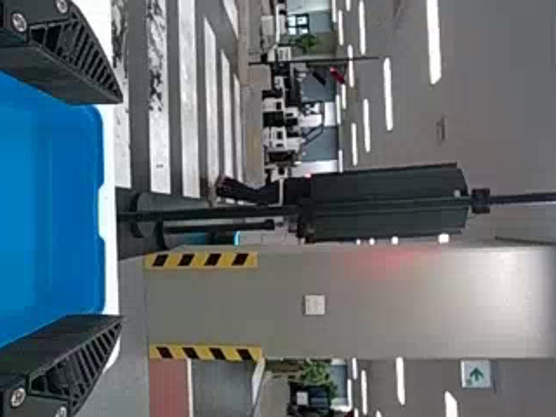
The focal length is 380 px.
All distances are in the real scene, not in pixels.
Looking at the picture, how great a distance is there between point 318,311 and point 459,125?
2651mm

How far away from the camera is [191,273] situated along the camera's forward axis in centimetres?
256.7

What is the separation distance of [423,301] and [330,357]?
691mm

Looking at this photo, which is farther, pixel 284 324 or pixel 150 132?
pixel 150 132

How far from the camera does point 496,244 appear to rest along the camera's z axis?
2.609 m

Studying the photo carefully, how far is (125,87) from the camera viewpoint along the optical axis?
2.425m

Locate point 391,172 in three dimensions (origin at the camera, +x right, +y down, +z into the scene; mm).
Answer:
(548, -173, 1854)

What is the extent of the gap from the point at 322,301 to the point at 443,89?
3.167 meters

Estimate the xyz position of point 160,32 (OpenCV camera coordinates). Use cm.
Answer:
(-96.3, -144.9, 303.1)

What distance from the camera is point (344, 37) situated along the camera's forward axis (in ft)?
29.585

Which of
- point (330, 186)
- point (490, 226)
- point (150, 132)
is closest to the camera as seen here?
point (330, 186)

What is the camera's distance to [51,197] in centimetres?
55.4

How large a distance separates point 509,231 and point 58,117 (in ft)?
10.779

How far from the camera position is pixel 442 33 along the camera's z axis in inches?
172.69

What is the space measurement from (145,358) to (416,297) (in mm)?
1849

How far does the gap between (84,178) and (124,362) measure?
6.732ft

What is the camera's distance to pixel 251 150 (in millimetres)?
7703

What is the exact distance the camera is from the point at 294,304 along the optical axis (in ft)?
8.235

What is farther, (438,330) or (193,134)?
(193,134)

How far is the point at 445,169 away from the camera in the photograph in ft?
6.034

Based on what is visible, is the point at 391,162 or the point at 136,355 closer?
the point at 136,355

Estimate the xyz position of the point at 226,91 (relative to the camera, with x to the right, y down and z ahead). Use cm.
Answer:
(-77.2, -175.8, 560.7)

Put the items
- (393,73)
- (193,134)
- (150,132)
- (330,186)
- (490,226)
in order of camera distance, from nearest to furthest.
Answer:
1. (330,186)
2. (150,132)
3. (490,226)
4. (193,134)
5. (393,73)
